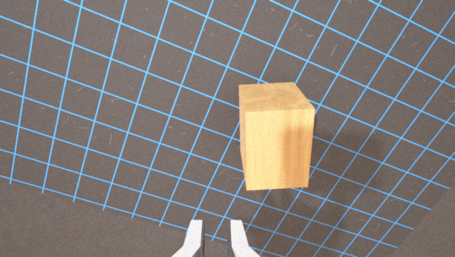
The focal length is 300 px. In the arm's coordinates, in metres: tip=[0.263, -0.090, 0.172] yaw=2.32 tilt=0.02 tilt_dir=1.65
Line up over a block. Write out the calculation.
Block: pixel (275, 135)
Going straight down, the gripper lands at: (215, 87)
Offset right in the picture ≈ 0.055 m
Offset up in the picture ≈ -0.019 m
Picture right, in the arm's axes = (cos(yaw), sin(yaw)) = (cos(2.32), sin(2.32)) = (-0.681, 0.732)
Picture up, in the arm's axes = (-sin(yaw), cos(yaw)) = (-0.732, -0.681)
Move = offset right * picture right + offset up * picture up = 0.055 * (-0.681, 0.732) + (-0.019) * (-0.732, -0.681) = (-0.024, 0.053) m
Goal = tip + move = (0.263, -0.090) + (-0.024, 0.053) = (0.239, -0.037) m
Length of the move = sqrt((-0.024)^2 + 0.053^2) = 0.058 m
Already lined up (within 0.02 m)? 0.058 >= 0.02, so no
